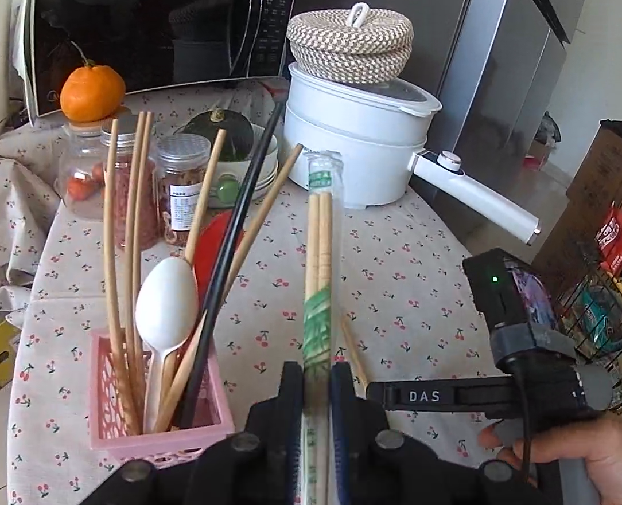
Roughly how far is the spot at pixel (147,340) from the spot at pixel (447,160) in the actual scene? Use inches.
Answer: 17.1 inches.
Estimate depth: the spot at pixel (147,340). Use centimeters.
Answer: 17.6 centimeters.
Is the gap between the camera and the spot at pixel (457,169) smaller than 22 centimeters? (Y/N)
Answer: N.
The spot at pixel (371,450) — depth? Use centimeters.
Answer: 6.8 centimeters.
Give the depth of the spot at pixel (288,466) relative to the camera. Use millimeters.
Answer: 66 millimeters.
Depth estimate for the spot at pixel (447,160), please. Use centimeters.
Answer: 45.7 centimeters.
